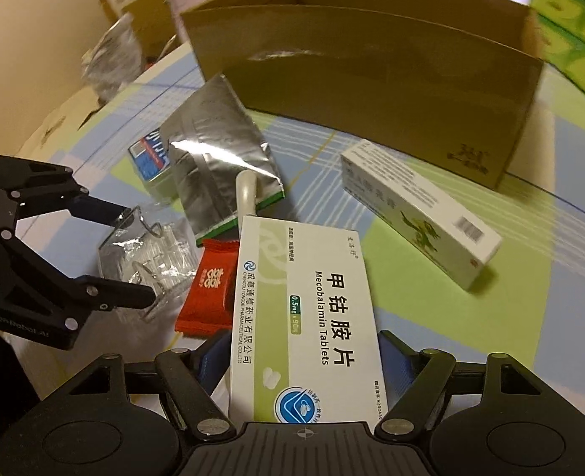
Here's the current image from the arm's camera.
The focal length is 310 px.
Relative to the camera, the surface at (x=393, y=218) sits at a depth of 8.4 inches.
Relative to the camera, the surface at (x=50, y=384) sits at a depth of 7.3 inches.
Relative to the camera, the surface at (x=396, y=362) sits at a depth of 4.1 inches.
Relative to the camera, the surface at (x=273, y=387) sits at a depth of 4.2 inches.
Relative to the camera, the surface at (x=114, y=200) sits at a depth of 11.5 inches.
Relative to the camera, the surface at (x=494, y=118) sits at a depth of 7.1 inches.
